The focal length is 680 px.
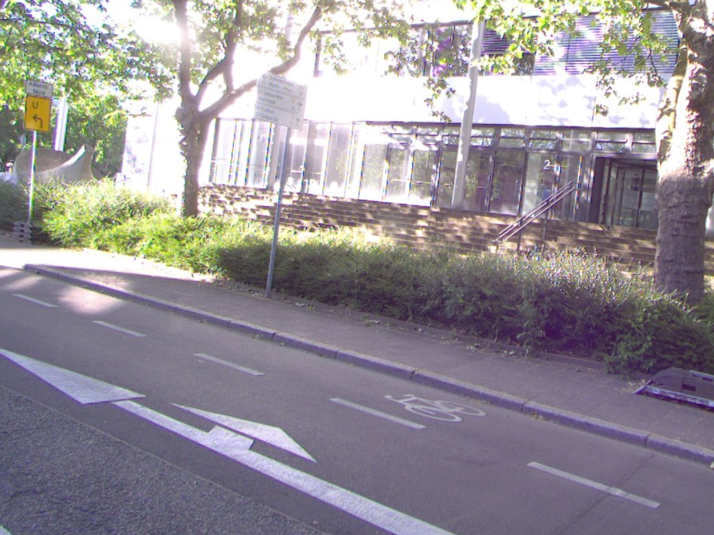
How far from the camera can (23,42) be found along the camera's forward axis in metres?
21.8

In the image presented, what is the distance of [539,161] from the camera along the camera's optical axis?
2357 cm

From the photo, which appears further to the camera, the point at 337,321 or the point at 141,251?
the point at 141,251

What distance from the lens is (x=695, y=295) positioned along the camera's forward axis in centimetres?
802

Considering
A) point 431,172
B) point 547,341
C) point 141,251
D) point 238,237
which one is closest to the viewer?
point 547,341

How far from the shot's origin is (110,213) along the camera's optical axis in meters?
15.9

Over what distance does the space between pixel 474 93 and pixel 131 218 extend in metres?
10.1

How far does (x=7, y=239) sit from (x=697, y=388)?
1585cm

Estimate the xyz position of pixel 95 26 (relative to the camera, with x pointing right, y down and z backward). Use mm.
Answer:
(-8130, -7385, -22914)

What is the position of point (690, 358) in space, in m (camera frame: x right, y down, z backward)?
(3.85, 1.03, -7.40)

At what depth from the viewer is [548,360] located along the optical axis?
8.49 metres

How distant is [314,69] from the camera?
2998 cm

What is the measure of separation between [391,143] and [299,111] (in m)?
15.9

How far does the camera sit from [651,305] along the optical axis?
7804 millimetres

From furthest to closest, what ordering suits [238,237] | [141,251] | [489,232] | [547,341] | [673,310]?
[489,232], [141,251], [238,237], [547,341], [673,310]

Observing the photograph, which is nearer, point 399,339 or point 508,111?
point 399,339

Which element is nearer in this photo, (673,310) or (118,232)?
(673,310)

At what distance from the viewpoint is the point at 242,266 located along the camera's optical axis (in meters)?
12.7

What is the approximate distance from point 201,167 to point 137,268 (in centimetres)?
248

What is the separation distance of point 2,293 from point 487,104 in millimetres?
17773

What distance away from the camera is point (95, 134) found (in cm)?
5928

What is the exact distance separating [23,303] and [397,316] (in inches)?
193

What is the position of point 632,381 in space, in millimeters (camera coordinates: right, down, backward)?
(3252, 1313, -7677)
